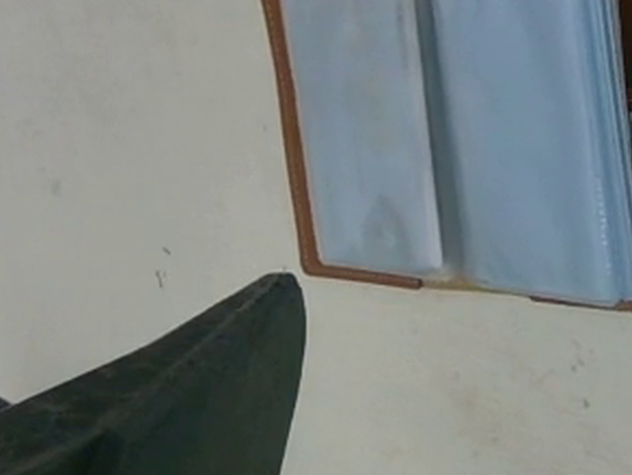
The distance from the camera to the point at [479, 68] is 26 centimetres.
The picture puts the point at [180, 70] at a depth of 39 centimetres.
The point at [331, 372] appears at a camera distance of 37 centimetres.
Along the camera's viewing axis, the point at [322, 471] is 38 centimetres out.
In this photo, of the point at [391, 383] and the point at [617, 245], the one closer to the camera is the point at [617, 245].
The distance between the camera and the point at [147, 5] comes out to 39 centimetres.
